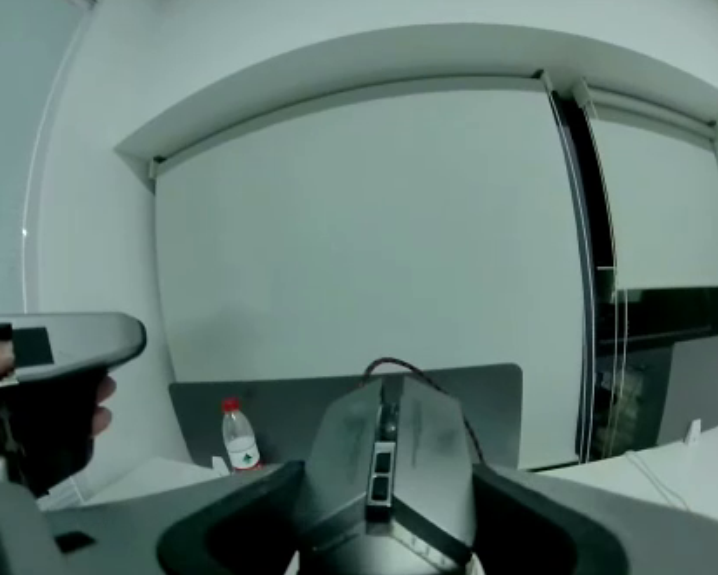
I'd like the distance from the camera to the surface at column 171, row 241. (Unit: m) Return JSON.
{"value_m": 0.775}
What distance separates the surface at column 516, row 288 from the camera, in m? Return JSON.
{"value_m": 0.549}
For the log: distance between the surface at column 600, row 335 and the surface at column 422, row 230, in m? Return JSON.
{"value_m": 0.571}
